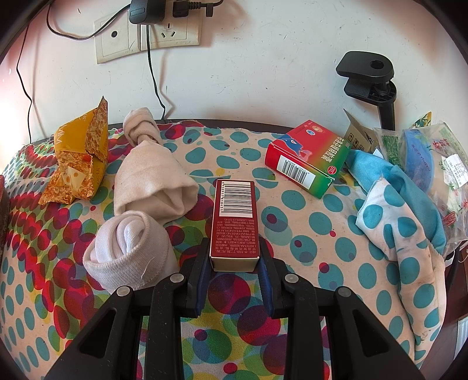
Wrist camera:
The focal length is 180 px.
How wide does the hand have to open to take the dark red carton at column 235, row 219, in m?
About 0.028 m.
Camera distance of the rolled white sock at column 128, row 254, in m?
About 0.073 m.
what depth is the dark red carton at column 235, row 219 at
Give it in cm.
About 11.2 cm.
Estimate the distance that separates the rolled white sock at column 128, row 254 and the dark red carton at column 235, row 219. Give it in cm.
About 6.6 cm.
